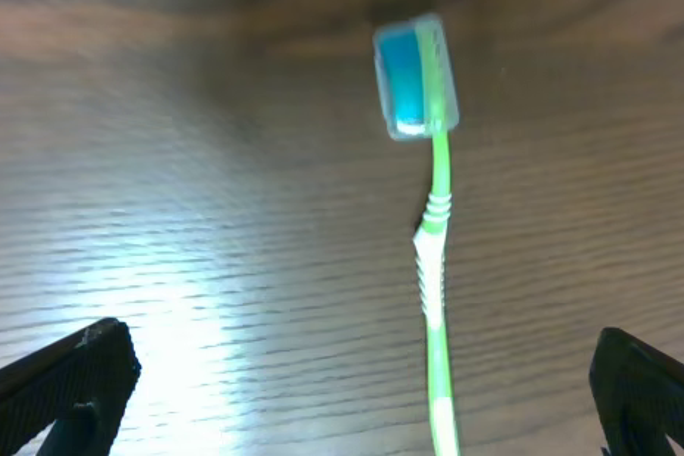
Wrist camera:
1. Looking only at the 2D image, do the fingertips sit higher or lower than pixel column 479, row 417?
Higher.
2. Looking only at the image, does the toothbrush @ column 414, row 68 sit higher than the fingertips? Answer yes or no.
Yes.
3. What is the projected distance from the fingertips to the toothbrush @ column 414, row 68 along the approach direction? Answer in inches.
2.9
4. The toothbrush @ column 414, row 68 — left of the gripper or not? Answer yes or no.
No.
